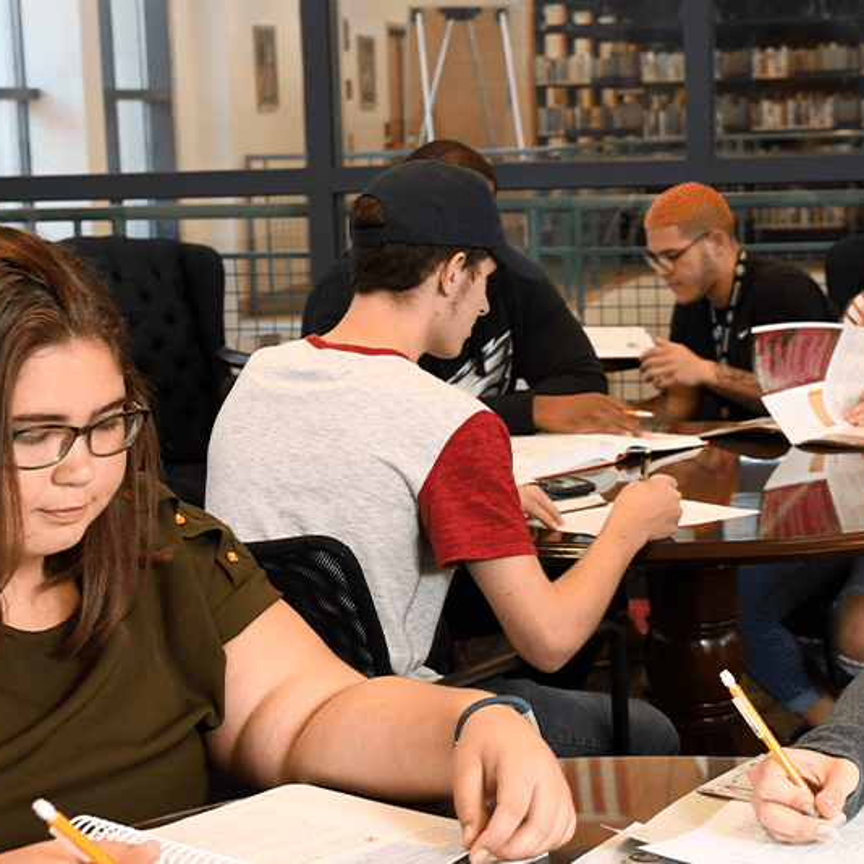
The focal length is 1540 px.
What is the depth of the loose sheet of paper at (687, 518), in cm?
221.5
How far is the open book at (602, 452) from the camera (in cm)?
260.2
